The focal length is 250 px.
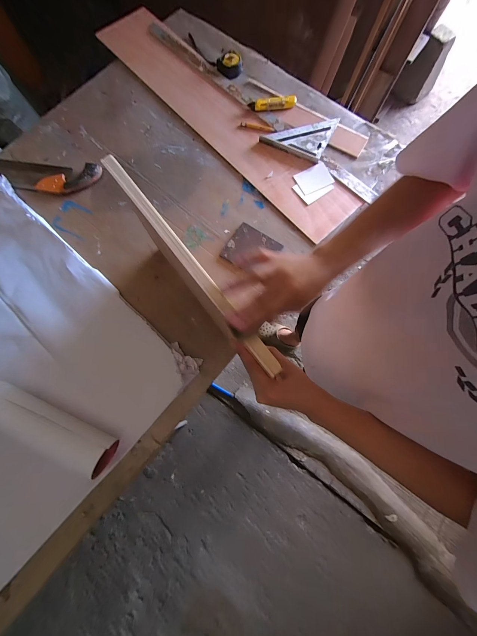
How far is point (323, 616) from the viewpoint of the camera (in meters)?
1.155

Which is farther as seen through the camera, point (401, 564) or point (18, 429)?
point (401, 564)

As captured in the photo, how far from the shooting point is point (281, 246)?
66.2 centimetres

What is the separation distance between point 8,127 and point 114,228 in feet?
3.071

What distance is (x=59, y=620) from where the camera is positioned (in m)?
1.103

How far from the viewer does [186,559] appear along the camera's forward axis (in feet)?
3.734

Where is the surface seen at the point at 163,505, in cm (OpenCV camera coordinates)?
(-36.1, 89.8, 120.4)

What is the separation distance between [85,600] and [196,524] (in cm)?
56.3

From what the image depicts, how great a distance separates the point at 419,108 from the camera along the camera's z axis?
1696 millimetres

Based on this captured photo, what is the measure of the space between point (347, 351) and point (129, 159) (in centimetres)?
78.3

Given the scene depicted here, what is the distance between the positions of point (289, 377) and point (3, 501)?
0.786 m

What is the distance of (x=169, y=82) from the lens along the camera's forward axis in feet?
2.563

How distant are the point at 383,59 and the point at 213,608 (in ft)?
9.163

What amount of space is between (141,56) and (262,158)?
553mm

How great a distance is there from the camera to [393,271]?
1.005ft

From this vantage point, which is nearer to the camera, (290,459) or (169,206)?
(169,206)

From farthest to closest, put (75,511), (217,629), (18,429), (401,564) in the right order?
(401,564) > (217,629) > (75,511) > (18,429)

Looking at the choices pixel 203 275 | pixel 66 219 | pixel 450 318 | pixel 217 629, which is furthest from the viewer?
pixel 217 629

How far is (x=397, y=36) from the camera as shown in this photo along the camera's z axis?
1254 millimetres

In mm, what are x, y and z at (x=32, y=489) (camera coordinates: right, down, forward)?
(-515, 430, 627)

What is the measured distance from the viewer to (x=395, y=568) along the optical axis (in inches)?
49.51

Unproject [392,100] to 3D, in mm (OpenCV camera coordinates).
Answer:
(984, -1389, 1600)
